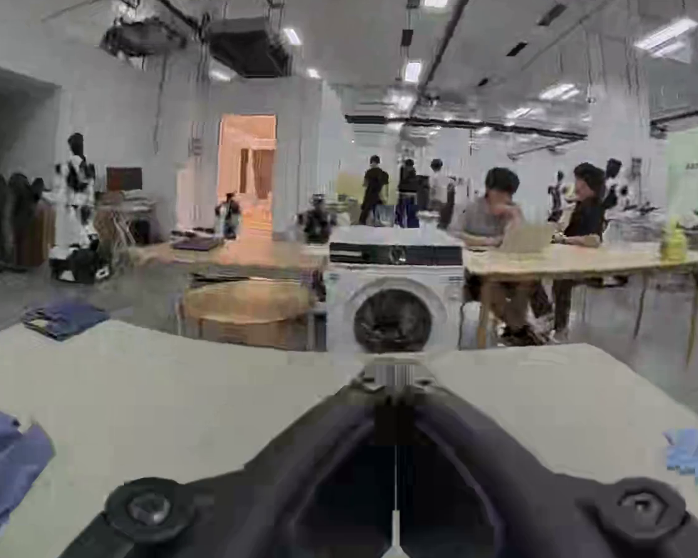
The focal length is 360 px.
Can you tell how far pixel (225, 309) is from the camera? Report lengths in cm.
180.4 cm
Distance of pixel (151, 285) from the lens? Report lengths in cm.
349.4 cm
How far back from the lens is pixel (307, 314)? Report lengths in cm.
184.9 cm
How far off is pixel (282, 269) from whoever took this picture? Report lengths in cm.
155.2 cm
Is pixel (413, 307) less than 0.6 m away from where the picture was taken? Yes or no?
No
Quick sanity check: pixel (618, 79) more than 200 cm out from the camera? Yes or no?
Yes
